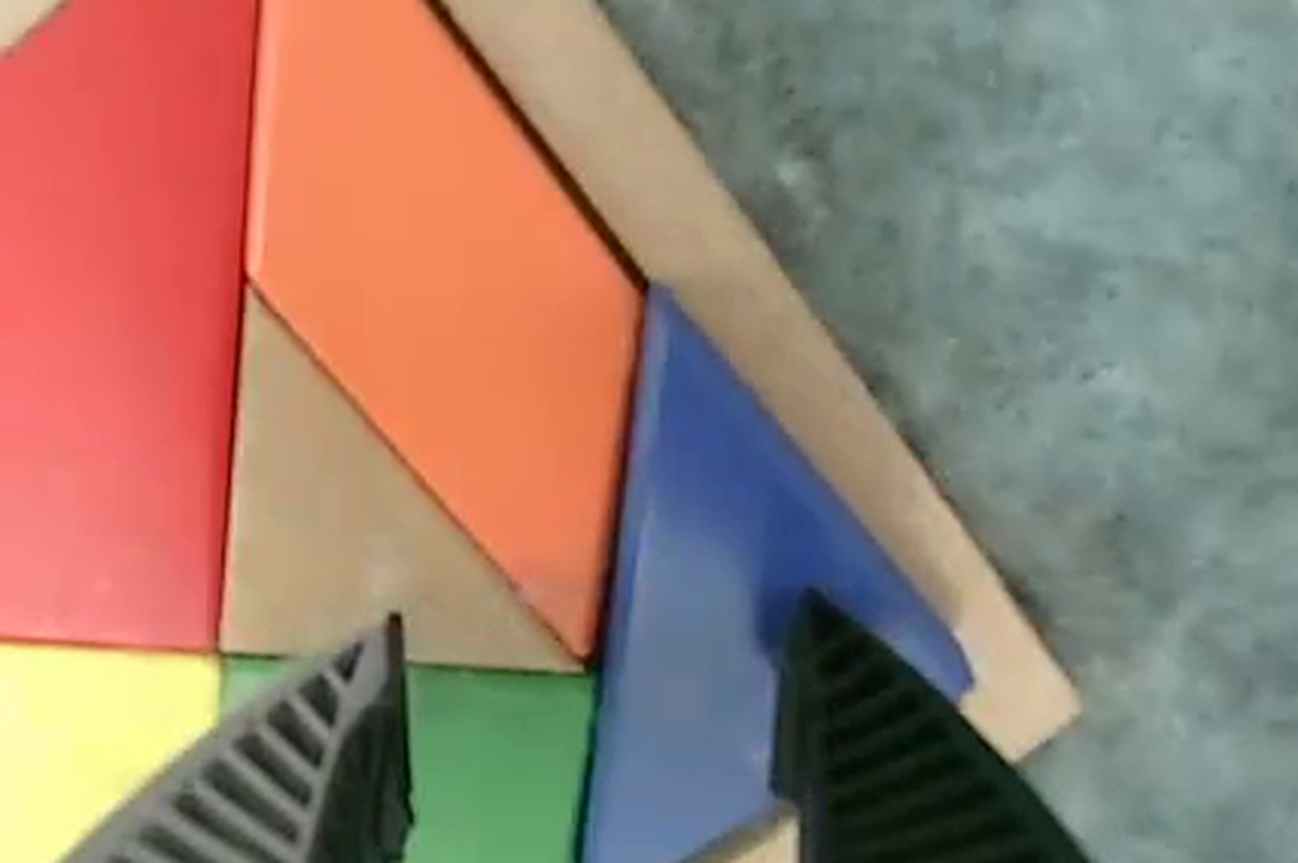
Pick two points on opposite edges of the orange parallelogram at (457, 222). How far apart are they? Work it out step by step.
Actual size ≈ 2.5 cm
Endpoints: (301, 340), (542, 159)
Size in pixels = √((542 − 301)² + (340 − 159)²) = 301 px
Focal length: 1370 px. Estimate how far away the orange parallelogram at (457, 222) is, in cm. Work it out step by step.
Depth = focal length × actual size ÷ size in pixels = 1370 × 2.5 ÷ 301 = 11.4 cm
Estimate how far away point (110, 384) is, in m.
0.12
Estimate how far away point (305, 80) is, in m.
0.11
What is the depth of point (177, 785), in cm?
10.1
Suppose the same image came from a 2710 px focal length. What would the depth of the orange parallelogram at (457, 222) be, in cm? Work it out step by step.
Depth = focal length × actual size ÷ size in pixels = 2710 × 2.5 ÷ 301 = 22.5 cm
